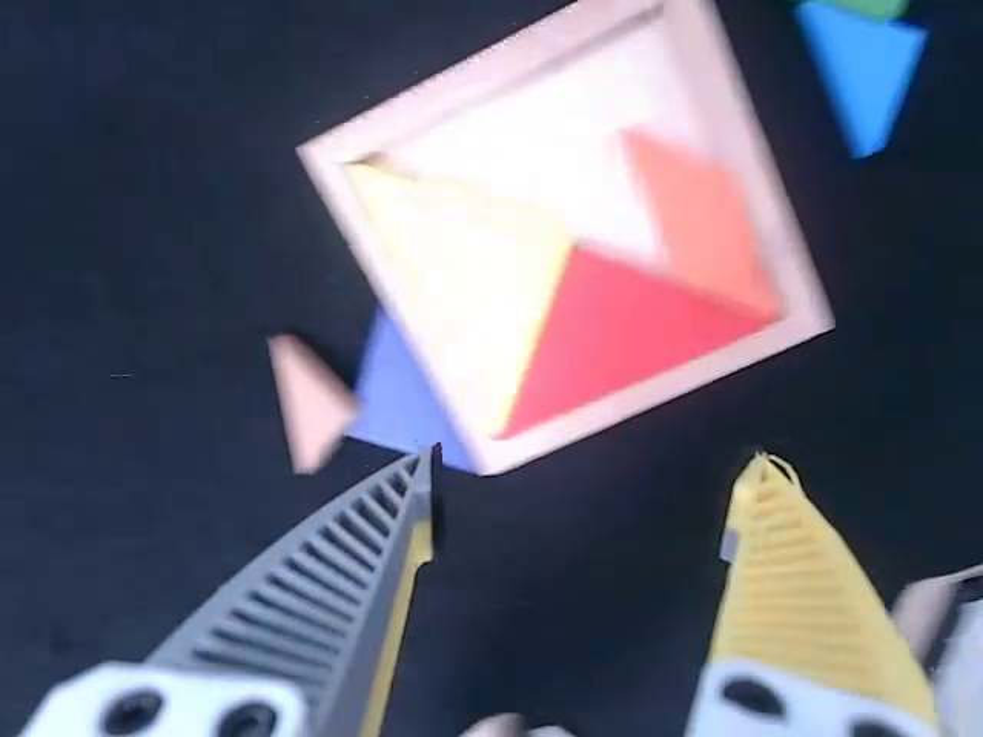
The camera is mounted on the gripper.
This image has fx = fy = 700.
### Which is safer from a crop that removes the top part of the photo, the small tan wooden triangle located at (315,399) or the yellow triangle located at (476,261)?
The small tan wooden triangle

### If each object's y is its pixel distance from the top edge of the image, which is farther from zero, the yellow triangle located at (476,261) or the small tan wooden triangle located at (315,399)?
The small tan wooden triangle

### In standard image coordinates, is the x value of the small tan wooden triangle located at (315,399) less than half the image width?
Yes

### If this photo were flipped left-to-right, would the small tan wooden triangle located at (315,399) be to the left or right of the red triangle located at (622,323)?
Right

